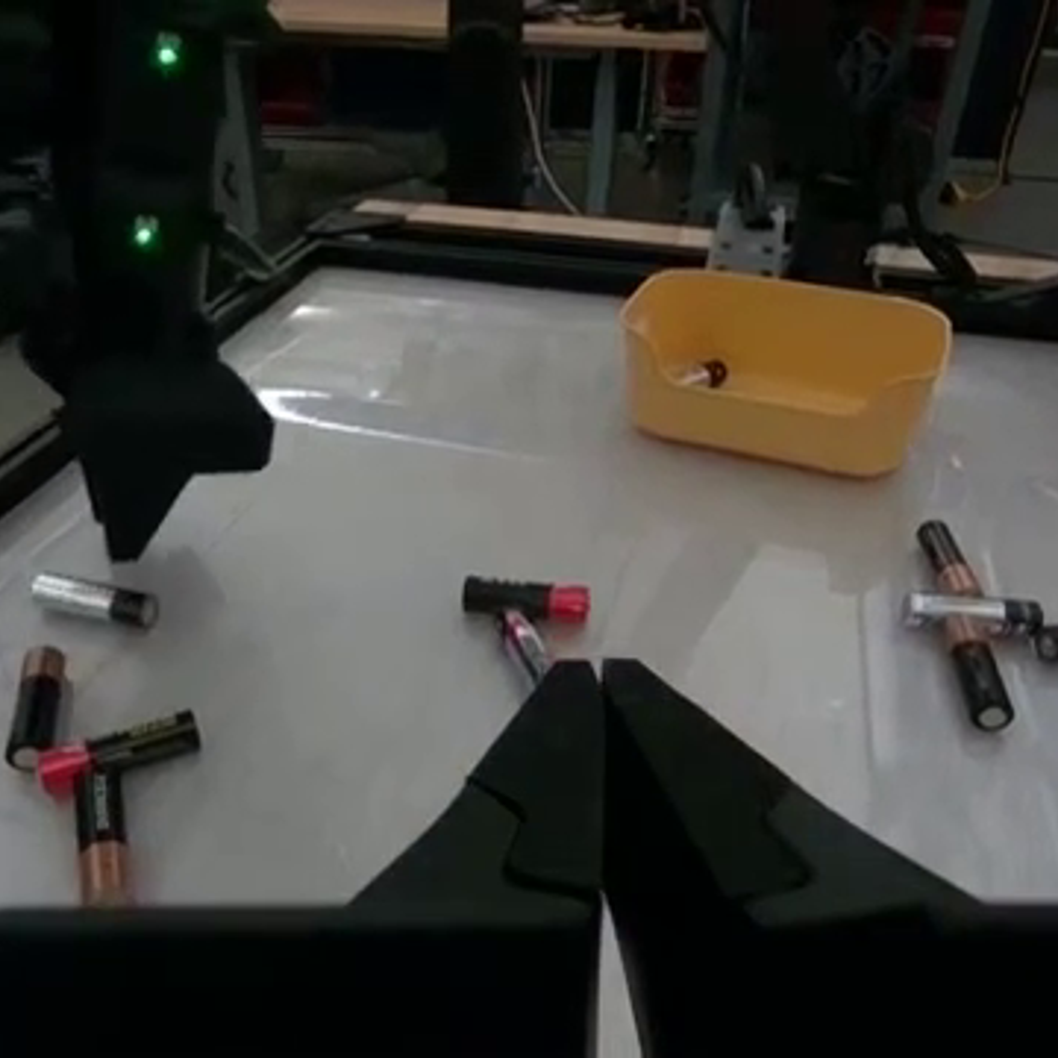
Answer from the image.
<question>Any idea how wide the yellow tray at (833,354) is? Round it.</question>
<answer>about 14 cm</answer>
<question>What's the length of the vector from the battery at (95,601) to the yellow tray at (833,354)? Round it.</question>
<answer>about 39 cm</answer>
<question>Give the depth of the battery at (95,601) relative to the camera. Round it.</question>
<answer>about 36 cm</answer>
